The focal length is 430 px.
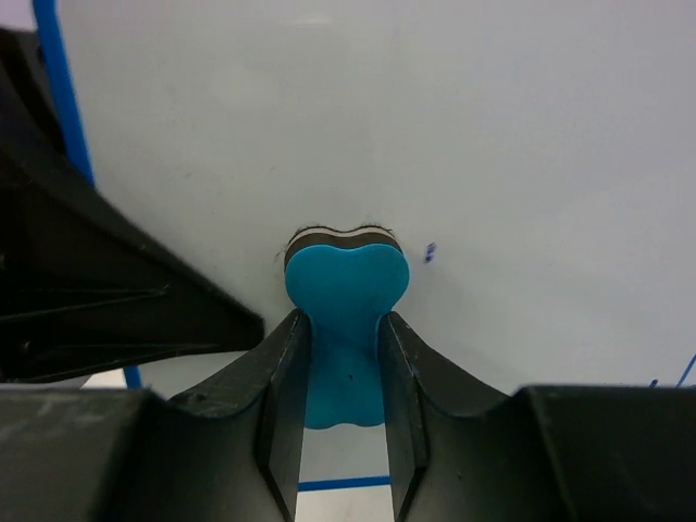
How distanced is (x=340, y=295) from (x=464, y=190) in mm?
57

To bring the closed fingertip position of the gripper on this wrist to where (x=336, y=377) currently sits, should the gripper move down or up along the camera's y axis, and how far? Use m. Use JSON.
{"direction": "down", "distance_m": 0.021}

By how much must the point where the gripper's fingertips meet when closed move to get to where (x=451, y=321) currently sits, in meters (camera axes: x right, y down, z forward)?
(0.045, 0.005, 0.019)

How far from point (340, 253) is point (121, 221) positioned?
6.8 cm

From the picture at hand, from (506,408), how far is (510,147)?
0.402ft

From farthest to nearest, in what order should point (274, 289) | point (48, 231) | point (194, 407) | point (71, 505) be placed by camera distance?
1. point (274, 289)
2. point (48, 231)
3. point (194, 407)
4. point (71, 505)

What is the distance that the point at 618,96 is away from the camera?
13.9cm

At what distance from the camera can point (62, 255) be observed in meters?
0.125

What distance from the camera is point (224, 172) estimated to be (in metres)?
0.135

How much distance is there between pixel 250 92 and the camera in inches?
5.00

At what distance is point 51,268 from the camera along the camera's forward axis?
12.6cm

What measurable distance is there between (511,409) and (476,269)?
5.09 inches

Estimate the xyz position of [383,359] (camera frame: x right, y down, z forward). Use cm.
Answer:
(1.1, 3.0, 12.8)

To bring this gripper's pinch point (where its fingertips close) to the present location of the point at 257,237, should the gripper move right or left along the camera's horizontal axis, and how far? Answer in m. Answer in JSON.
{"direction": "left", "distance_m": 0.027}

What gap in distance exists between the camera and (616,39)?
0.131m

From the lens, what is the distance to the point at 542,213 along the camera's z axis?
0.508ft

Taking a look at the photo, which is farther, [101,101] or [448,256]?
[448,256]

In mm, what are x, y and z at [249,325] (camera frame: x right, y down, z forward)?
(-34, 23, 151)

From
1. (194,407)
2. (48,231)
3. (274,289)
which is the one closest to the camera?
(194,407)

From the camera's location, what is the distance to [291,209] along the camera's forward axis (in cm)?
14.3

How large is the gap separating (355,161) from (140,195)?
0.069 metres

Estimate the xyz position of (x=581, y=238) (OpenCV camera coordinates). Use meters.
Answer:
(0.090, -0.008, 0.162)

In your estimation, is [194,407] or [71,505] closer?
[71,505]

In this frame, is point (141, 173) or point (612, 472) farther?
point (141, 173)

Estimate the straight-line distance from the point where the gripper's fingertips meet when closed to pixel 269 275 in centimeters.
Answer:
2.7

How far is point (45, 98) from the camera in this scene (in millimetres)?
122
